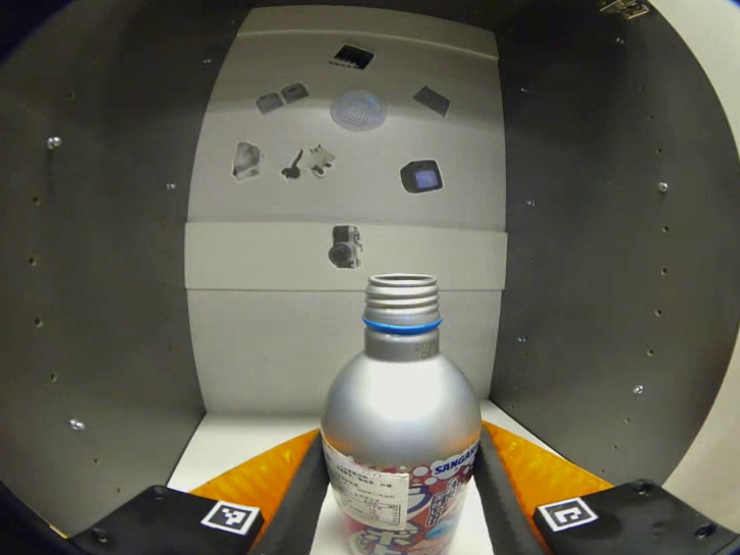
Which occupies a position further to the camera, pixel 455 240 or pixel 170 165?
pixel 455 240

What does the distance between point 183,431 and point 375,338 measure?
0.27 meters

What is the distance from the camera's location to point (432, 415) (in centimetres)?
9.5

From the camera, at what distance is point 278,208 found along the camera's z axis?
0.31 metres

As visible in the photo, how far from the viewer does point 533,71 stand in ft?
0.87

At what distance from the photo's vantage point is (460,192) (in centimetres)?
34.5

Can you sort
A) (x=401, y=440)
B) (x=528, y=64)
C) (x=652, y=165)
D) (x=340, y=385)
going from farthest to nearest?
(x=528, y=64)
(x=652, y=165)
(x=340, y=385)
(x=401, y=440)

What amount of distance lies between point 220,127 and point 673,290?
0.44 metres

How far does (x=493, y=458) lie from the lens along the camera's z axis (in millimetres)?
99

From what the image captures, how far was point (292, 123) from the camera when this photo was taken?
309 millimetres

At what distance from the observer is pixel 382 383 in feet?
0.33

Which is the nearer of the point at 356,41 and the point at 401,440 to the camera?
the point at 401,440

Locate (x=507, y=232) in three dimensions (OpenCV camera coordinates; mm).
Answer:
(160, -61, 354)

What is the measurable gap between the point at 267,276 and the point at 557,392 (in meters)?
0.31

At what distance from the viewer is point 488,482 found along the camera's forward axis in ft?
0.30

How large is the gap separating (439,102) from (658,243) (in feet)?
0.99

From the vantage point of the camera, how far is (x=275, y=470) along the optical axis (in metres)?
0.10

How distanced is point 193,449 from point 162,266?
0.20m

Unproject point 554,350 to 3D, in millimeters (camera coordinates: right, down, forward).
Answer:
(176, 80, 269)

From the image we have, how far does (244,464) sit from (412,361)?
81 mm

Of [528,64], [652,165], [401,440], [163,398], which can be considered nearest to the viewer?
[401,440]

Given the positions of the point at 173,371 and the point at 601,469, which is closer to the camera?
the point at 601,469

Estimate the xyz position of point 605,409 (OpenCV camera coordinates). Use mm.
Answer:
(188, 122, 192)
